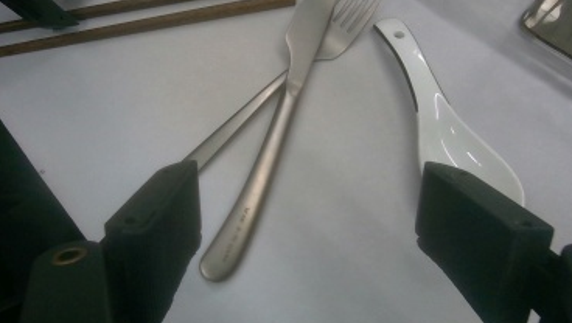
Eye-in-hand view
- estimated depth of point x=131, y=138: 19.1 cm
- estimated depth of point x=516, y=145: 18.6 cm
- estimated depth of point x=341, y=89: 19.8 cm
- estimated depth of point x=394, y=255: 17.0 cm
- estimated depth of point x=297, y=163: 18.5 cm
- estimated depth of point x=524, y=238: 6.6 cm
